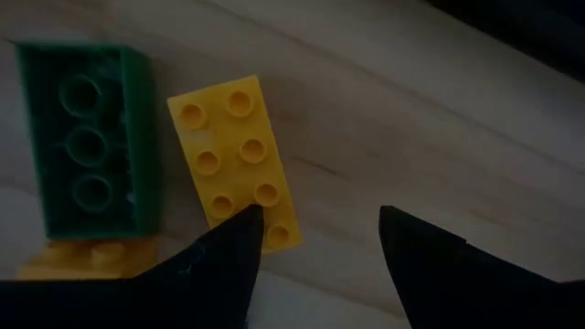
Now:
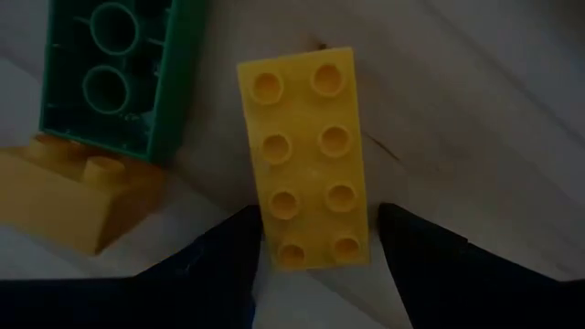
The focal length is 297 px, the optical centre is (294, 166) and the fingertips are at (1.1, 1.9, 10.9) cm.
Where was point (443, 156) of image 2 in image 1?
[369, 159]
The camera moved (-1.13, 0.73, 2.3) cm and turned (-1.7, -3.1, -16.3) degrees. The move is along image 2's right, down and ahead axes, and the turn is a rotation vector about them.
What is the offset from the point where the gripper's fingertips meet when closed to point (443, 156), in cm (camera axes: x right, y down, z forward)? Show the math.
In image 1: (369, 159)
Lens distortion: small
With the camera's turn undone = (369, 159) rotated by (1.7, 3.1, 16.3) degrees = (386, 174)
Shift in x = 386 - 443 = -57 px
Pixels from centre = 386 - 294 = 92 px
Depth = (focal length * move right - pixels from centre * move ahead) / shift = (297 * (-1.13) - 92 * 2.3) / (-57) = (-335.61 - 211.6) / (-57) = -547.21 / (-57) = 9.6 cm
Right of the camera = (x - centre x) * depth / focal length = (443 - 294) * 9.6 / 297 = 4.8 cm
Down from the camera = (y - centre y) * depth / focal length = (156 - 166) * 9.6 / 297 = -0.3 cm
From the fingertips = (right, down, depth) - fingertips = (4.8, -0.3, 9.6) - (1.1, 1.9, 10.9) = (3.7, -2.2, -1.3) cm
Between the fingers? no
